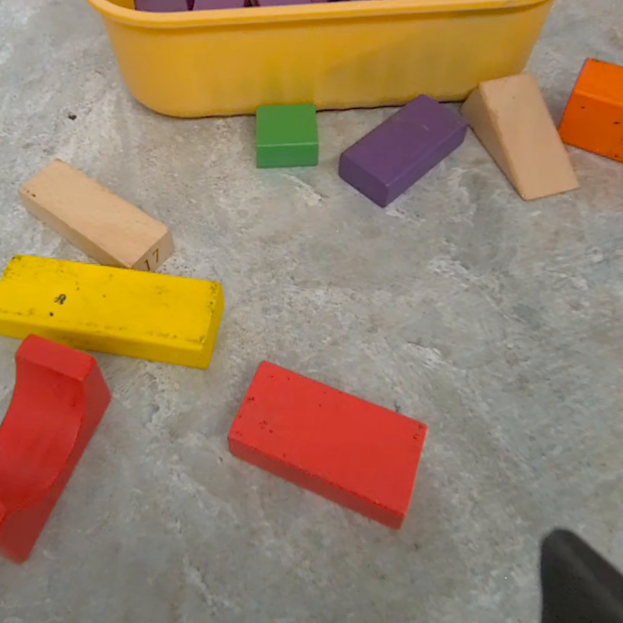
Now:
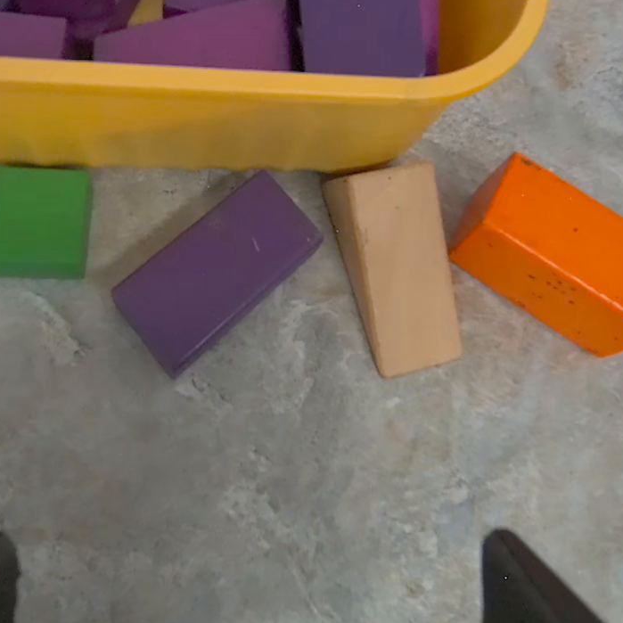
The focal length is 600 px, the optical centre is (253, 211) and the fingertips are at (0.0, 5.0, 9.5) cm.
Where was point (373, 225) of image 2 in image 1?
[499, 107]
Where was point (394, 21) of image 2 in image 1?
out of view
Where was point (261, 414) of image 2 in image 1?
[446, 223]
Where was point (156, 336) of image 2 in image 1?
[368, 180]
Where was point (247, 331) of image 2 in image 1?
[426, 183]
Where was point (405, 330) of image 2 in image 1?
[535, 171]
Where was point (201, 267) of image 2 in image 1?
[394, 139]
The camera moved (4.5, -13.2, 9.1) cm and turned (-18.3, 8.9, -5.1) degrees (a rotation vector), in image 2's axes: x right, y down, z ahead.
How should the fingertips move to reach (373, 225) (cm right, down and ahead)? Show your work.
In image 1: (499, 107)
Lens distortion: small
Without the rotation = (499, 107) rotated by (18.3, -8.9, 5.1) degrees = (432, -77)
Shift in y = -77 - 225 = -302 px
Pixels from centre = -77 - 211 = -288 px
Depth = (focal length · move down - pixels from centre · move ahead) / shift = (600 · (-13.2) - (-288) · 9.1) / (-302) = (-7920 - (-2620.8)) / (-302) = -5299.2 / (-302) = 17.5 cm
Right of the camera = (x - centre x) · depth / focal length = (373 - 253) · 17.5 / 600 = 3.5 cm
Down from the camera = (y - centre y) · depth / focal length = (225 - 211) · 17.5 / 600 = 0.4 cm
From the fingertips = (right, down, depth) - fingertips = (3.5, 0.4, 17.5) - (0.0, 5.0, 9.5) = (3.5, -4.6, 8.0) cm
Between the fingers? no
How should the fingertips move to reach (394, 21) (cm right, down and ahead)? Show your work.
In image 1: out of view, so can't triangulate
Estimated depth ≈ 15.2 cm
Right of the camera ≈ 3.6 cm
Down from the camera ≈ -4.5 cm
From the fingertips = (right, down, depth) - fingertips = (3.6, -4.5, 15.2) - (0.0, 5.0, 9.5) = (3.6, -9.5, 5.7) cm
Between the fingers? no
